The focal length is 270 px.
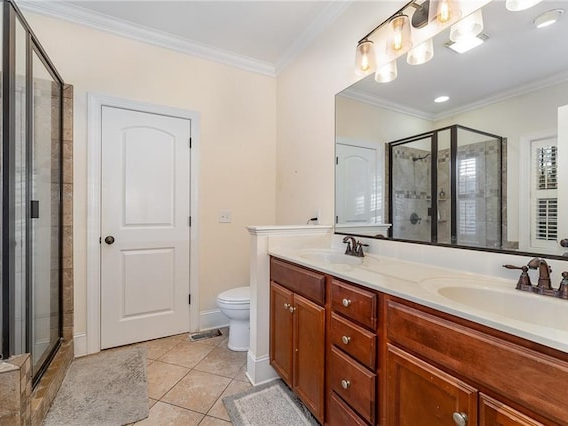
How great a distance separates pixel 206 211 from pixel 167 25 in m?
1.60

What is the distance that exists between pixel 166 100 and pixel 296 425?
2589 millimetres

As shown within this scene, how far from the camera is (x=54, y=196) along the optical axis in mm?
1946

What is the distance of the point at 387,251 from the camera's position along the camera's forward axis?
165 cm

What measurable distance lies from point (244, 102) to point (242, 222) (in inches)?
48.3

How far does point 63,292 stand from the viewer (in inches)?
79.8

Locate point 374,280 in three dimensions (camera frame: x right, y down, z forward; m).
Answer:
(0.35, 0.27, 1.08)

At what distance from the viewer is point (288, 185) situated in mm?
2668

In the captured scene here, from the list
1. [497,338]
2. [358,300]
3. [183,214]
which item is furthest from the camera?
[183,214]

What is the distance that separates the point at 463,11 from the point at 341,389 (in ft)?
5.87

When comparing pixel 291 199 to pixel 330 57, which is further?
pixel 291 199

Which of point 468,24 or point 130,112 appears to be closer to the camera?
point 468,24

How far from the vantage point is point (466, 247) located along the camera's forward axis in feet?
4.15

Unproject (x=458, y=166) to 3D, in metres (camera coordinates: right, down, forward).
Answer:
(0.82, -0.22, 1.31)

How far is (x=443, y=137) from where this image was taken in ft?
4.58

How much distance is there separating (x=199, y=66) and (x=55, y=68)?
112 centimetres

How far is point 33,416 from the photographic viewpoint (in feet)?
4.32

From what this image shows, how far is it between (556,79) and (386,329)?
1125mm

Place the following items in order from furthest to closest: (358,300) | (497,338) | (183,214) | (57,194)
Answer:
(183,214) > (57,194) > (358,300) > (497,338)

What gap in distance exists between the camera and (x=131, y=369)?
1.89 meters

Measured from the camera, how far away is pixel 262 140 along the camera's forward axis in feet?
9.35

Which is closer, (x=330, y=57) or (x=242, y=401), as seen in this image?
(x=242, y=401)

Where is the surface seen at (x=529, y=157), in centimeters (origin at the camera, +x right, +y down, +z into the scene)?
(96, -22, 110)
